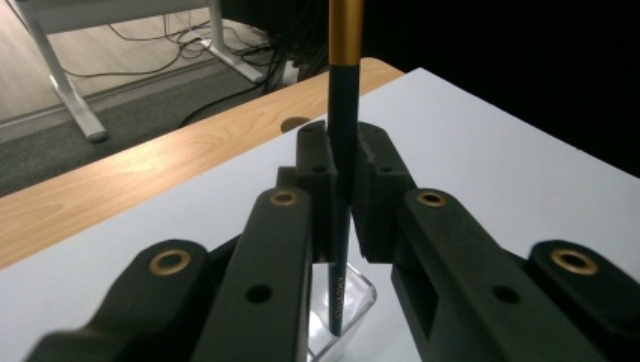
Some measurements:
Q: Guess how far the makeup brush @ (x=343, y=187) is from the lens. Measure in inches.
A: It's about 4in away.
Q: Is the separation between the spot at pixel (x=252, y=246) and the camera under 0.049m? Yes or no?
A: no
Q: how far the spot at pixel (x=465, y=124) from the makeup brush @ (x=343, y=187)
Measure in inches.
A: They're about 15in apart.
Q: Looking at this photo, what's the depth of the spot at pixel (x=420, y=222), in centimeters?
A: The camera is 7cm from the spot at pixel (x=420, y=222).
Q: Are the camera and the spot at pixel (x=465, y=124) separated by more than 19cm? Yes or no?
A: yes
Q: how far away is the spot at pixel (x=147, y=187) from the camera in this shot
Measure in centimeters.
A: I'd say 33cm.
